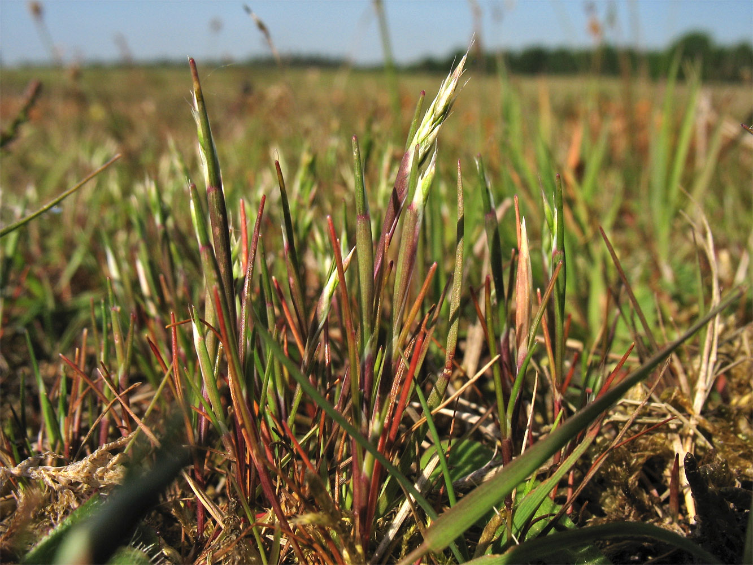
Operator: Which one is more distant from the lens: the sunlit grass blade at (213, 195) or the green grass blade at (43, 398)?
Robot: green grass blade
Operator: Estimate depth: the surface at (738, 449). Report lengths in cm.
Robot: 11.3
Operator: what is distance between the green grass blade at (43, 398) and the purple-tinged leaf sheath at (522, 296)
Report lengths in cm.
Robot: 7.5
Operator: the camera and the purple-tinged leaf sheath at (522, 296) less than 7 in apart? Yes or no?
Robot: Yes
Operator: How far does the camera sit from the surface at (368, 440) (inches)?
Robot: 3.3
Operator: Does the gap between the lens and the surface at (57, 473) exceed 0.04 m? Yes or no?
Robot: Yes
